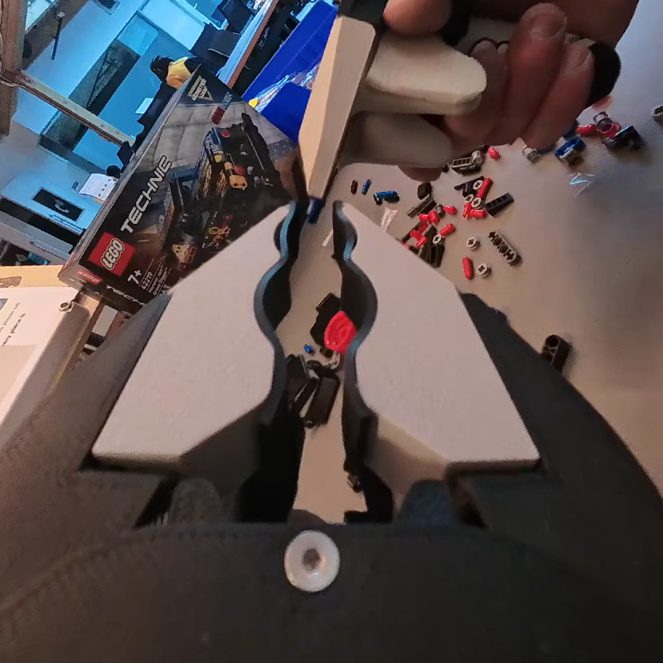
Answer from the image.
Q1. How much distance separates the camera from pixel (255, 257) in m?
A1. 0.104 m

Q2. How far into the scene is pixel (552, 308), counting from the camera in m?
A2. 0.224 m

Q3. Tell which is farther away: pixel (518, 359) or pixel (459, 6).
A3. pixel (459, 6)

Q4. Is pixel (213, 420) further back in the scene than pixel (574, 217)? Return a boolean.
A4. false

